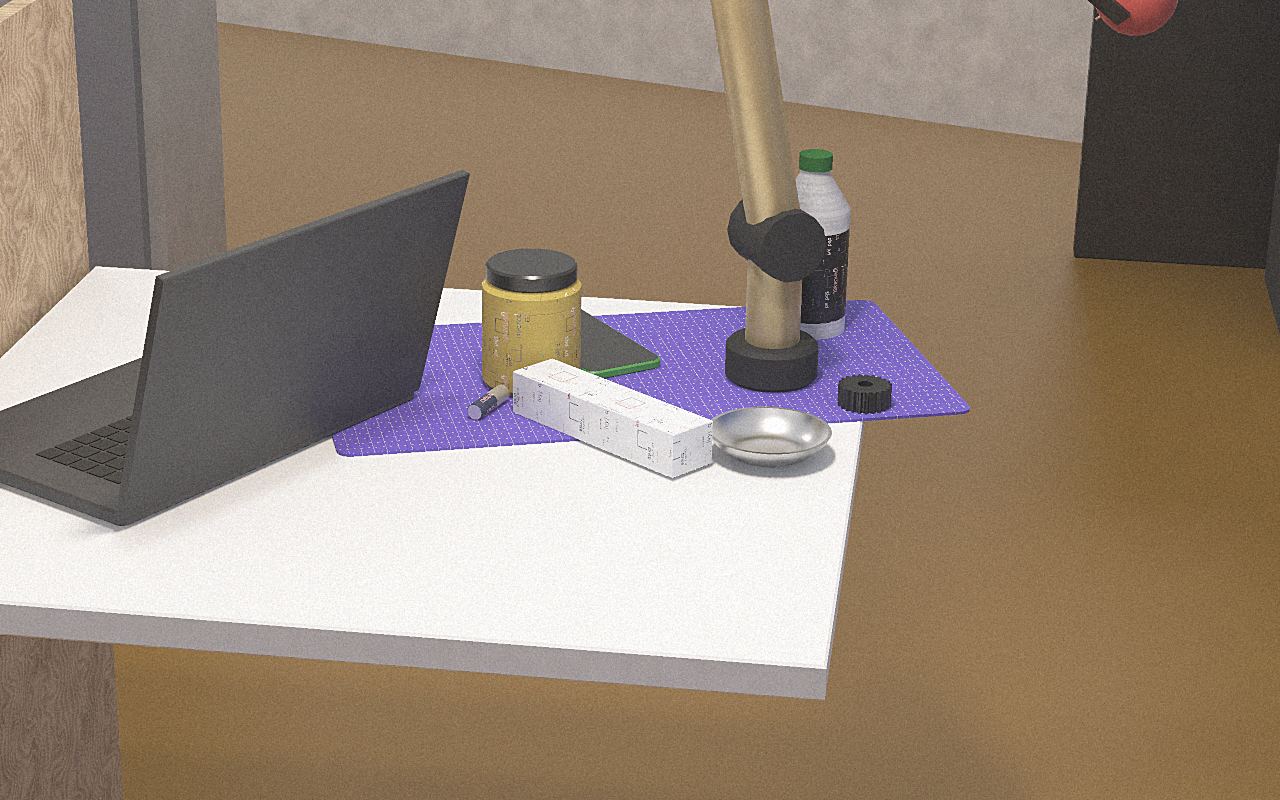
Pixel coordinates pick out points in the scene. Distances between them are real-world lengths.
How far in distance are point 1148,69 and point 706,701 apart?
1924mm

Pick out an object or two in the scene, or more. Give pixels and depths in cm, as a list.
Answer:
- laptop [247,360]: 194.5 cm
- box [613,417]: 205.8 cm

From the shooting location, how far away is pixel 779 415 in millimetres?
2113

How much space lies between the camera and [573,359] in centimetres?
218.3

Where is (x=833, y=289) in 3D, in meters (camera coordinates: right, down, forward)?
(0.173, -0.099, 2.313)

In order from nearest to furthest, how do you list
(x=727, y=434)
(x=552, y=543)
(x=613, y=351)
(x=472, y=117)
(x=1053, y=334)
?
1. (x=552, y=543)
2. (x=727, y=434)
3. (x=613, y=351)
4. (x=1053, y=334)
5. (x=472, y=117)

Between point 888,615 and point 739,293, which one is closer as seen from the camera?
point 888,615

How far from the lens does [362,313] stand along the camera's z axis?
2042 mm

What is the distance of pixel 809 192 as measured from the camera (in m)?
2.287

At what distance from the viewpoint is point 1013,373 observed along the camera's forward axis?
4168mm

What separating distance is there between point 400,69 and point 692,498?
403.6 cm

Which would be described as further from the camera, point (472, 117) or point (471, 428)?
point (472, 117)

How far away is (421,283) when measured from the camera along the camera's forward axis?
209.1 centimetres

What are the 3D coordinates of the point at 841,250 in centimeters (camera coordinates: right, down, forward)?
(18.0, -13.4, 230.5)

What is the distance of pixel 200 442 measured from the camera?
1.949 metres

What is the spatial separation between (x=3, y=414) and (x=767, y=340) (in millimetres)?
637

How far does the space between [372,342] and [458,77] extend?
3837 millimetres

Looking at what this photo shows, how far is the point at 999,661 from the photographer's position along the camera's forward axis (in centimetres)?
323.0
